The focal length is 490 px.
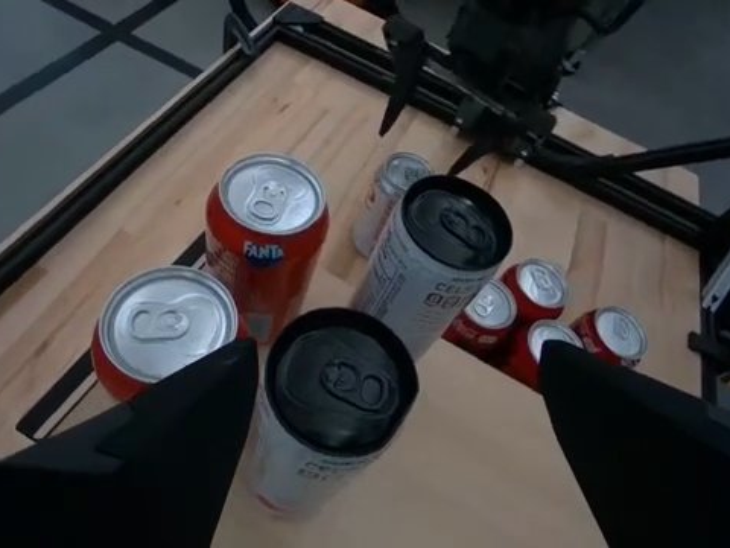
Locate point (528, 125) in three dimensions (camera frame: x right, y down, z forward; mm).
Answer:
(142, -129, 429)

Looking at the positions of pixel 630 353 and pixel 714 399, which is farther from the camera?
pixel 714 399

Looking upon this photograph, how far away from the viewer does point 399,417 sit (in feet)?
0.551

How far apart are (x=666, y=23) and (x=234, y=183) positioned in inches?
152.92

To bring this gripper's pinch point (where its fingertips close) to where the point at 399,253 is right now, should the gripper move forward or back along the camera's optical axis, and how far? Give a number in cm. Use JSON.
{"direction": "forward", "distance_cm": 11.5}

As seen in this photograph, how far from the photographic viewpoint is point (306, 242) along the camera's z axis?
9.87 inches

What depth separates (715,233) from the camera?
2.366ft

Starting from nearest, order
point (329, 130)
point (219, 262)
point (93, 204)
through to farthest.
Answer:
point (219, 262)
point (93, 204)
point (329, 130)

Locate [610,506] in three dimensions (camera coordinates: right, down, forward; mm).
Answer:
(42, 39, 83)

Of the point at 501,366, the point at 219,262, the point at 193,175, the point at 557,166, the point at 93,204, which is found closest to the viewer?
the point at 219,262

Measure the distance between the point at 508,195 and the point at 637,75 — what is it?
259.1 centimetres

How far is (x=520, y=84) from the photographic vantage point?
414 mm

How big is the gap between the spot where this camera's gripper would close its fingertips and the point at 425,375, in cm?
25.6

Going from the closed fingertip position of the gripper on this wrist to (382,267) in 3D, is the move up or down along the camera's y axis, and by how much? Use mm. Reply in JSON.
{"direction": "up", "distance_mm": 23}

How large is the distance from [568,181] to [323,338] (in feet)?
2.216

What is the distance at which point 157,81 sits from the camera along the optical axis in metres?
1.801

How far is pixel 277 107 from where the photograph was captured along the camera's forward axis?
67.8 centimetres

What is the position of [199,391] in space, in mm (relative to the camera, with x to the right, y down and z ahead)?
(-26, 18, 76)

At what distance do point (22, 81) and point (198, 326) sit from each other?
192.9 centimetres

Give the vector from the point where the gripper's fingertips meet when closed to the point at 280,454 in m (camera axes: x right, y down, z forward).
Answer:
(-0.039, 0.044, 0.063)

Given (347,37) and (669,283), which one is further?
(347,37)

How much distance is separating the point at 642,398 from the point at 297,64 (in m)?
0.759

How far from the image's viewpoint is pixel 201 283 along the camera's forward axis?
0.213 meters

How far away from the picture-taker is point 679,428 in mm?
68

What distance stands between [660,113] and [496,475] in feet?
9.280

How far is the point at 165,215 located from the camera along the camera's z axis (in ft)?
1.766

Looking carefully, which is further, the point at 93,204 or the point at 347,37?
the point at 347,37
